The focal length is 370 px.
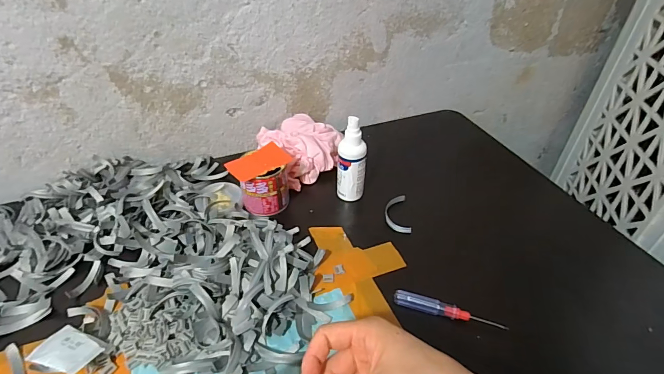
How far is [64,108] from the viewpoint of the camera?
0.50 meters

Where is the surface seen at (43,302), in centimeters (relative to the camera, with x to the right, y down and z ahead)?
(-31.2, 12.5, 41.3)

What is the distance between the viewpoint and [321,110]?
2.176 feet

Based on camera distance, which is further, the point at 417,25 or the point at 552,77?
the point at 552,77

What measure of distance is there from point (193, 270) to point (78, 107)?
288 millimetres

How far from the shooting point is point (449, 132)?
26.69 inches

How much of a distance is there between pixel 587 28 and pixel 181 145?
85.5cm

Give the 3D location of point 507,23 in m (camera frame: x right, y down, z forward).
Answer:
(0.335, -0.312, 0.700)

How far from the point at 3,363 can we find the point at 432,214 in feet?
1.76

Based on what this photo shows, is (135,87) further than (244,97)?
No

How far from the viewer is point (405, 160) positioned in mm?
655

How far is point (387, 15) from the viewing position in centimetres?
59.8

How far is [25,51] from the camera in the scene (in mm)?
448

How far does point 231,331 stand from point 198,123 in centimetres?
33.5

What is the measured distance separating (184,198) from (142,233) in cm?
7.2

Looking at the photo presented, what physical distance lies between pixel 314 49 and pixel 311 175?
7.89 inches

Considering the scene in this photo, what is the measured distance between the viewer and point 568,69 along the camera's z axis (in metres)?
0.86

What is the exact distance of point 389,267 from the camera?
0.46 metres

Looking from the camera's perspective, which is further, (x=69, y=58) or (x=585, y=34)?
(x=585, y=34)

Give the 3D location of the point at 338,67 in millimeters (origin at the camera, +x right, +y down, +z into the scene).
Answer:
(12, -200, 623)

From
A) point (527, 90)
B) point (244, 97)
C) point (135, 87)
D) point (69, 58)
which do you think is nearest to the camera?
point (69, 58)

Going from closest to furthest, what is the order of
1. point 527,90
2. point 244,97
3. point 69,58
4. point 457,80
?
point 69,58 → point 244,97 → point 457,80 → point 527,90

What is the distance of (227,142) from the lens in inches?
24.62
